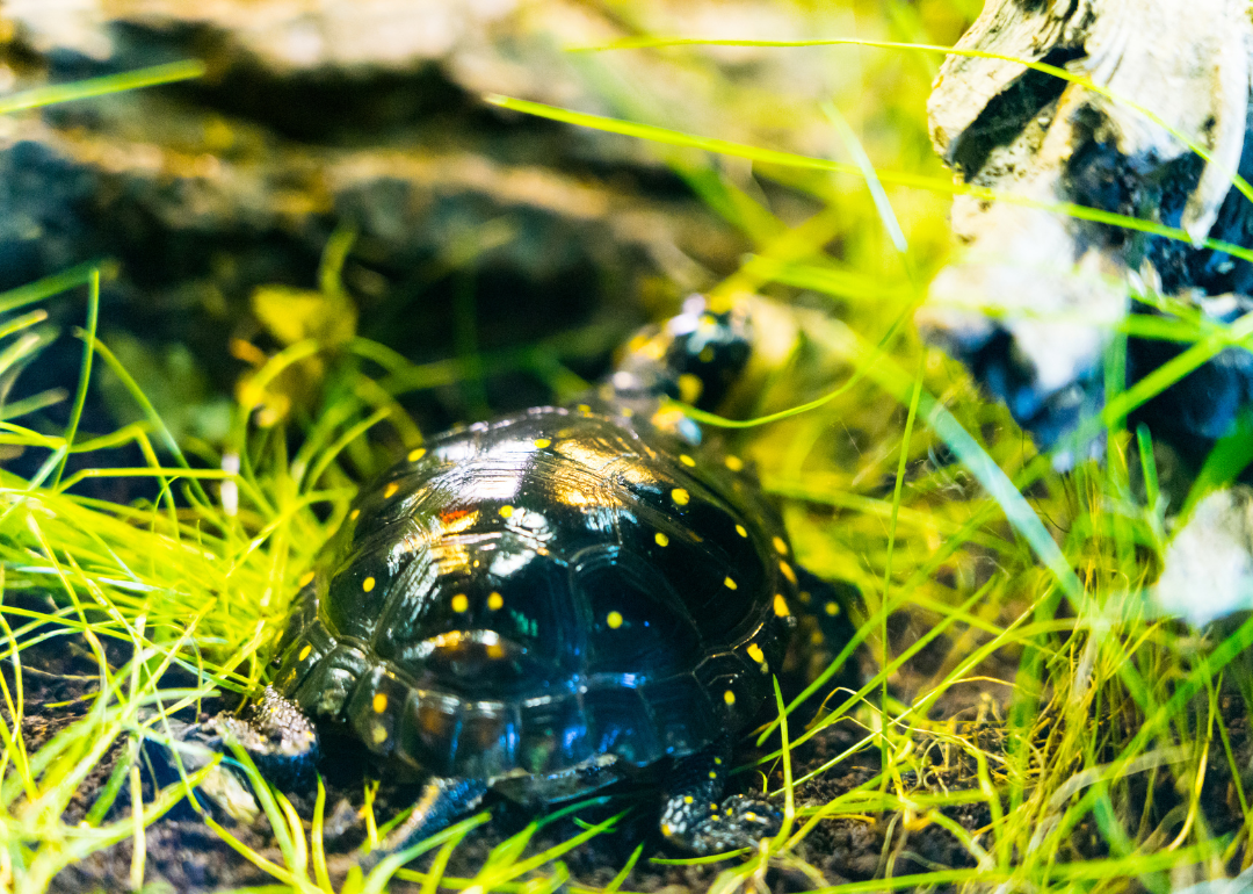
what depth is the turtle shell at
12.6 centimeters.
